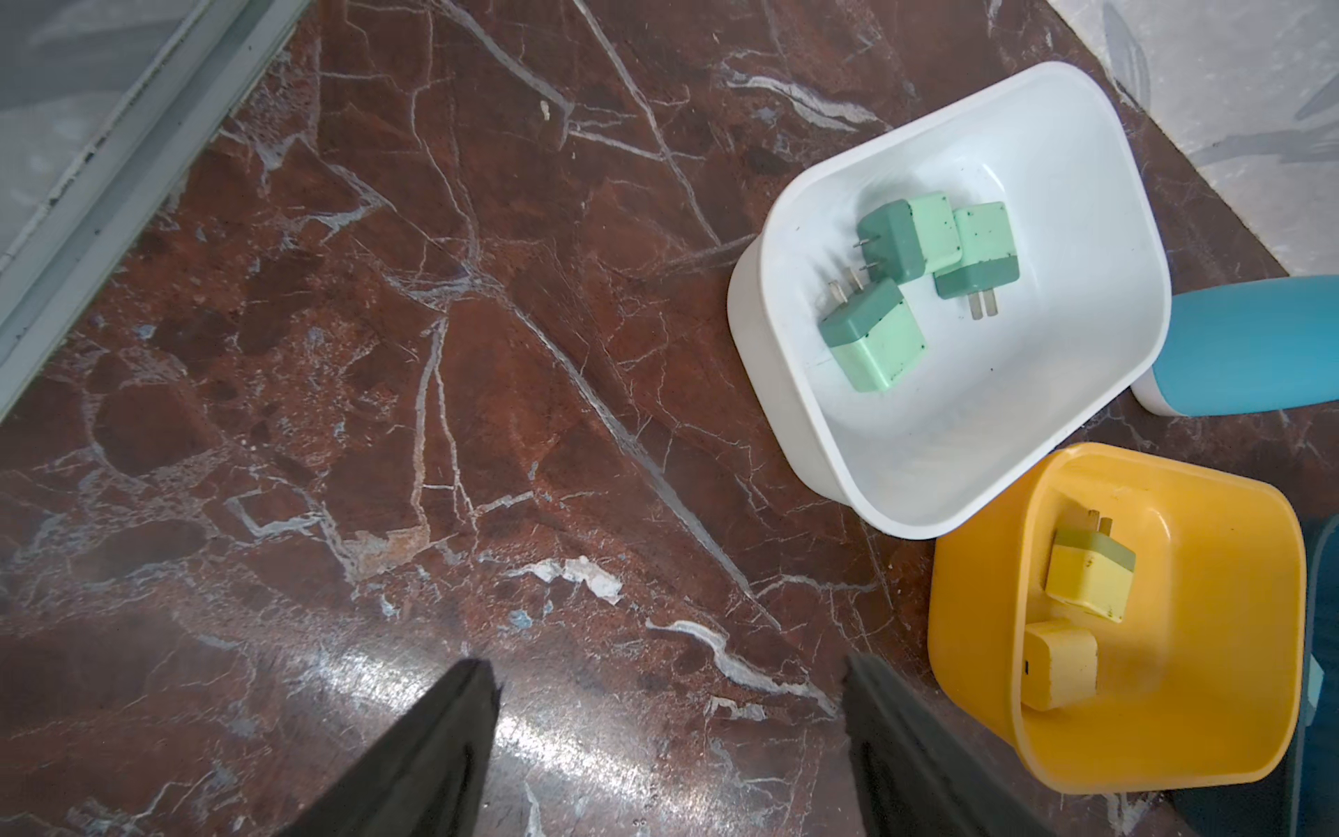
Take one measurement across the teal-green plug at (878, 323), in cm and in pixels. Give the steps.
Physical span ≈ 4.6 cm
Opposite edges: (832, 352), (908, 305)
Span in pixels = √((908 - 832)² + (352 - 305)²) = 89 px
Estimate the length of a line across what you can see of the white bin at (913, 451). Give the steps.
Physical span ≈ 16.0 cm
Opposite edges: (883, 135), (1031, 465)
Span in pixels = √((1031 - 883)² + (465 - 135)²) = 362 px
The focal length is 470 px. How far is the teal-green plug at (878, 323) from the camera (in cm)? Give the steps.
Distance = focal length · physical span / span in pixels = 470 · 4.6 / 89 = 24.3 cm
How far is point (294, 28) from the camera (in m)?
0.20
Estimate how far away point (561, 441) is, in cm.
22.6
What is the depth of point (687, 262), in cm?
24.8
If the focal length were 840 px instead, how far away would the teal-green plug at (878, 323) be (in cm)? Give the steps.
Distance = focal length · physical span / span in pixels = 840 · 4.6 / 89 = 43.4 cm
